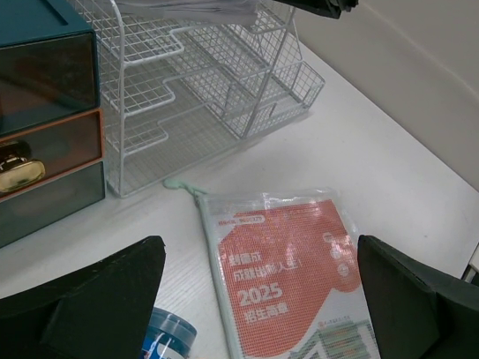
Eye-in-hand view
Query: To list the gold drawer handle ahead of the blue jar when naming things across the image from one edge to the other, which edge, left or right, do you begin at?
Result: left
Query: If this photo were mirrored horizontally, which would appear on the left, the blue jar or the gold drawer handle?
Result: the blue jar
